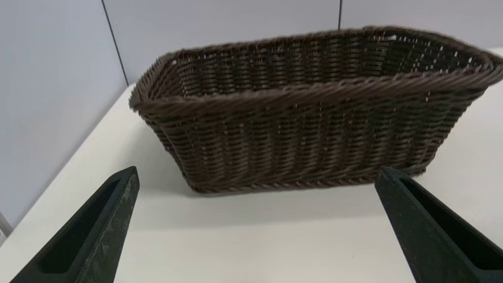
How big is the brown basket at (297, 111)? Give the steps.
Actual size: about 25.3 cm
Edges: (150, 126), (482, 93)
Apparent size = sqrt((482 - 150)^2 + (126 - 93)^2) = 334 px
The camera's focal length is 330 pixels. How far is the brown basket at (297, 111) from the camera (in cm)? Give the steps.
Depth = focal length * actual size / apparent size = 330 * 25.3 / 334 = 25.0 cm
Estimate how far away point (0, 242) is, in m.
0.305
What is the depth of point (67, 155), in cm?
42.0
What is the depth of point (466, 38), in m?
0.552
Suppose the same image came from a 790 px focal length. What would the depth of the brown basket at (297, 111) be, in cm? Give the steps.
Depth = focal length * actual size / apparent size = 790 * 25.3 / 334 = 59.8 cm
